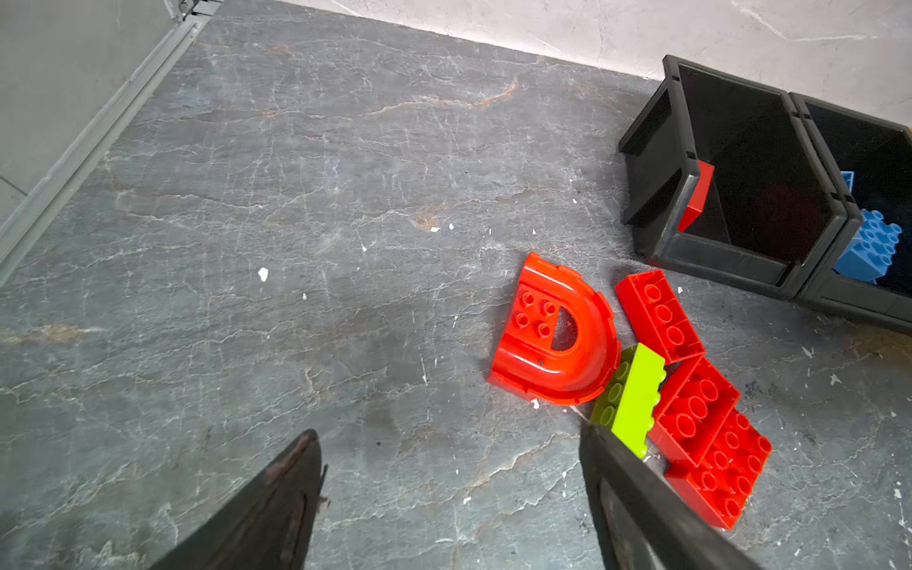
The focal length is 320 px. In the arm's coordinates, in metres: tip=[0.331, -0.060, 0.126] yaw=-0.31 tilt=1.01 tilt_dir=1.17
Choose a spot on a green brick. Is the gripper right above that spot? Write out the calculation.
Green brick: pixel (630, 394)
Spot straight below the gripper: (428, 466)
Offset right in the picture ≈ 0.121 m
Offset up in the picture ≈ 0.033 m
Picture right, in the arm's axes = (cos(yaw), sin(yaw)) = (cos(-0.31), sin(-0.31)) = (0.952, -0.305)
Picture up, in the arm's axes = (-sin(yaw), cos(yaw)) = (0.305, 0.952)
Move = offset right × picture right + offset up × picture up = 0.121 × (0.952, -0.305) + 0.033 × (0.305, 0.952) = (0.125, -0.005) m
Target = tip + move = (0.331, -0.060) + (0.125, -0.005) = (0.456, -0.065) m
Length of the move = √(0.125² + (-0.005)²) = 0.125 m
Lined up (within 0.02 m)? 0.125 ≥ 0.02, so no
